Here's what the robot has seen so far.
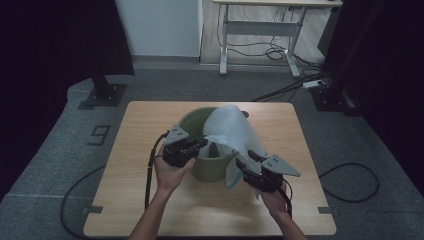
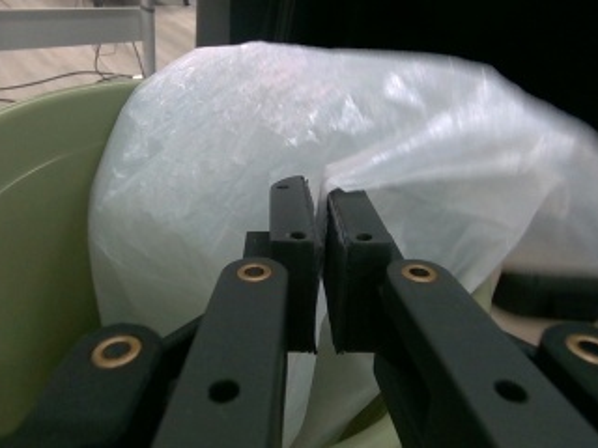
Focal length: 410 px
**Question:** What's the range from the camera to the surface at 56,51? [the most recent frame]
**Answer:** about 215.0 cm

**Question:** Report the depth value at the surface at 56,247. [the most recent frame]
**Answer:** about 20.9 cm

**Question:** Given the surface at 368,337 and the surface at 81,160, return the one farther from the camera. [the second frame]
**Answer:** the surface at 81,160

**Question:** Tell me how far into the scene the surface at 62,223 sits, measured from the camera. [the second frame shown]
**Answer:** about 21.1 cm

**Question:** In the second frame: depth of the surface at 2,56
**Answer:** about 198.5 cm

